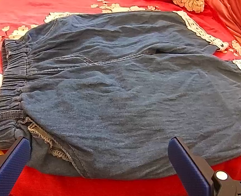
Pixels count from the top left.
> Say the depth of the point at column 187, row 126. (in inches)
From the viewpoint of this photo, the point at column 187, row 126 is 7.9 inches away.
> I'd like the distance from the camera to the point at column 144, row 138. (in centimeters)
From the viewpoint of this photo, the point at column 144, row 138 is 18.2 centimeters away.
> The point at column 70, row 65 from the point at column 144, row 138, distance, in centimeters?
Measured point to point, the point at column 70, row 65 and the point at column 144, row 138 are 14.4 centimeters apart.
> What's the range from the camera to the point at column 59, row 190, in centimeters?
The point at column 59, row 190 lies at roughly 15.1 centimeters from the camera.
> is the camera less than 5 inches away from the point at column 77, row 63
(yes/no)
No
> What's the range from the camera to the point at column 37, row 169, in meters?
The z-distance from the camera to the point at column 37, row 169 is 0.142 meters.
